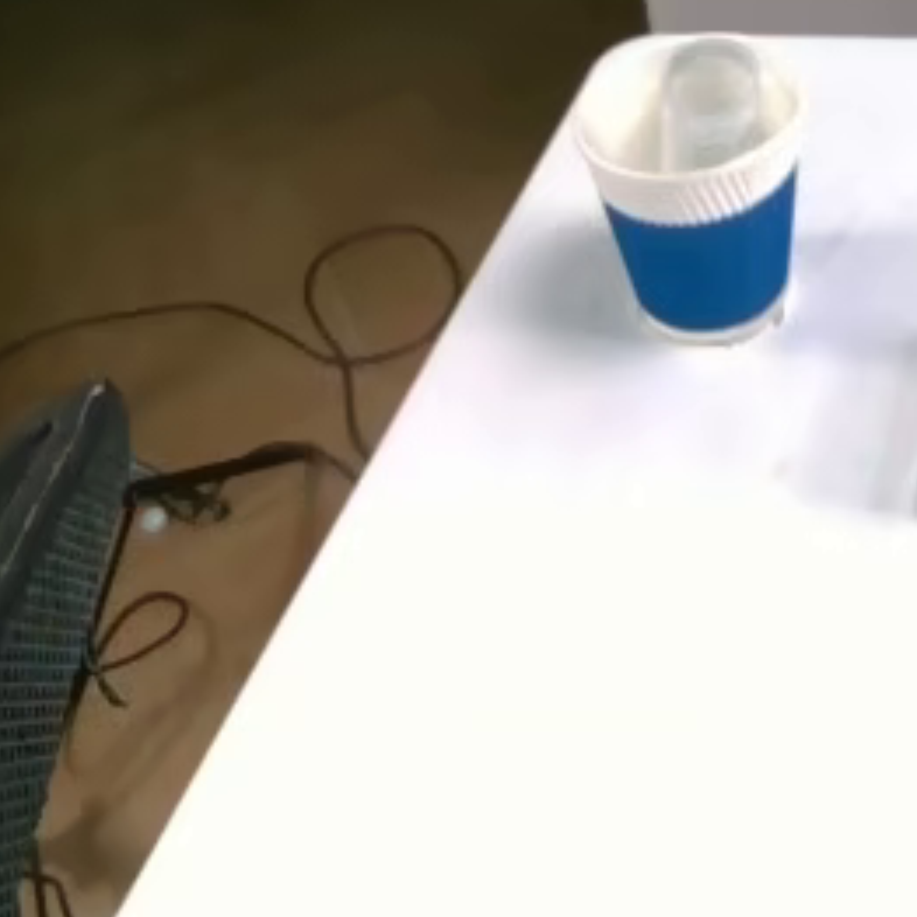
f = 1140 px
From the image, estimate how long the cup at (687, 110) really is. In centimetres, please. No need to be exact.
about 11 cm
Hey, how wide's the cup at (687, 110)? In centimetres, please. No need to be exact.
about 6 cm
the depth at the cup at (687, 110)? In centimetres, please. No need to be exact.
about 40 cm
